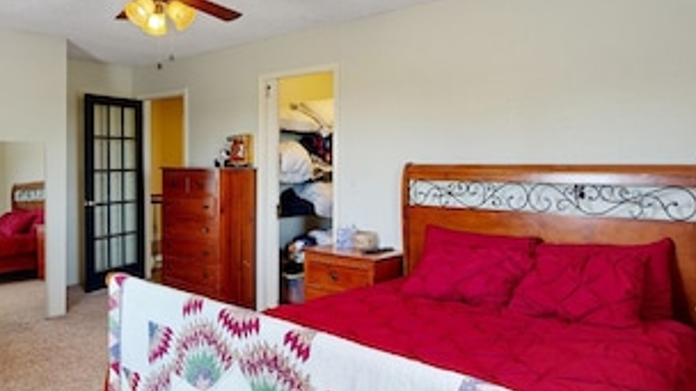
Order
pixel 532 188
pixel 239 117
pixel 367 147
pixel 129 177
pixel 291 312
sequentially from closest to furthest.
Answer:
pixel 291 312 < pixel 532 188 < pixel 367 147 < pixel 239 117 < pixel 129 177

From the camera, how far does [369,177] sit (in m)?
4.32

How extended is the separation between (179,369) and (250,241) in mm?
3063

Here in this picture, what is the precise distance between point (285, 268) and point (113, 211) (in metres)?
2.35

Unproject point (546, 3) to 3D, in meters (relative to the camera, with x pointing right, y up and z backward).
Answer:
(1.16, 1.17, -3.44)

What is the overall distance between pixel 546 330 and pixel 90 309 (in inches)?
163

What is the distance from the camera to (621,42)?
3230mm

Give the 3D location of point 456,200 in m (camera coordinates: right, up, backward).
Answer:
(0.69, -0.02, -3.82)

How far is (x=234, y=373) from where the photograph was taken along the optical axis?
1.80 meters

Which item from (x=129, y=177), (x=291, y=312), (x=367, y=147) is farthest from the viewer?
(x=129, y=177)

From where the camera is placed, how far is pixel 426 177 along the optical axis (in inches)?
154

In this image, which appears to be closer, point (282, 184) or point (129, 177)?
point (282, 184)

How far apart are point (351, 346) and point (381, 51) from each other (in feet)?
10.1

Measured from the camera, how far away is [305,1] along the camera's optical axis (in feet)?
12.5

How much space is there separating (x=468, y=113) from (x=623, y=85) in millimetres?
913

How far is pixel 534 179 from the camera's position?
345cm

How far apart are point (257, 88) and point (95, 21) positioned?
1.50 m

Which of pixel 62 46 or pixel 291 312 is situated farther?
pixel 62 46

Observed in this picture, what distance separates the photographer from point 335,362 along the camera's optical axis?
152cm

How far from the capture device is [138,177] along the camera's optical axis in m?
6.22

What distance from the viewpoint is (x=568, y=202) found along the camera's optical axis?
3402 mm

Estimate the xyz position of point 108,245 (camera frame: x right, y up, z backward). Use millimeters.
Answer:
(-2721, -561, -6033)

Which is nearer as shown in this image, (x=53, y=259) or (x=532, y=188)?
(x=532, y=188)
